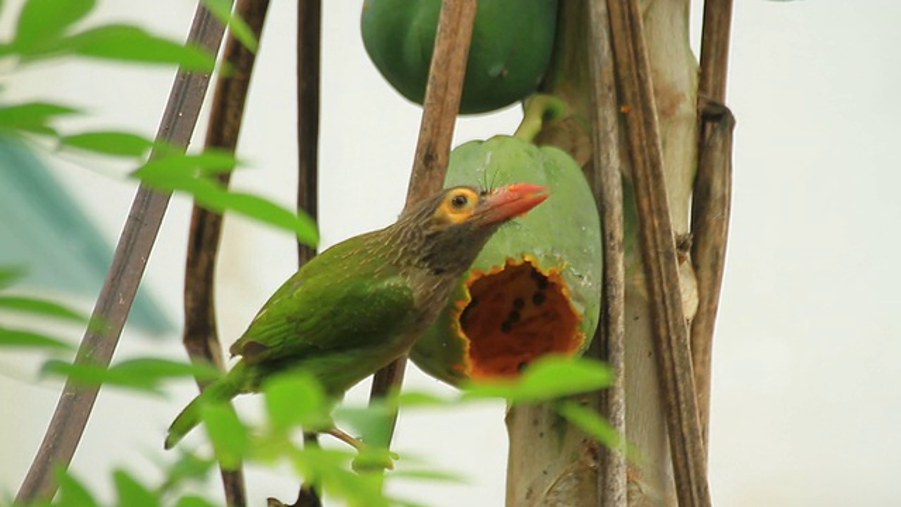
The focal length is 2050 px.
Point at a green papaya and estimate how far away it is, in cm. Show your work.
Location: (521, 271)
Edges: (487, 378), (555, 149)
Size in pixels = √((555 - 487)² + (378 - 149)²) = 239 px
True size ≈ 15.7 cm
Distance from the camera = focal length × true size / size in pixels = 2050 × 15.7 / 239 = 134.7 cm
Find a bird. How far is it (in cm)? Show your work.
Location: (365, 296)
Edges: (165, 440), (531, 183)
Size in pixels = √((531 - 165)² + (440 - 183)²) = 447 px
True size ≈ 28.6 cm
Distance from the camera = focal length × true size / size in pixels = 2050 × 28.6 / 447 = 131.2 cm
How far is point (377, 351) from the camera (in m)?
1.313
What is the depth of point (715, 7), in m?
1.485
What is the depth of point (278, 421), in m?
0.677
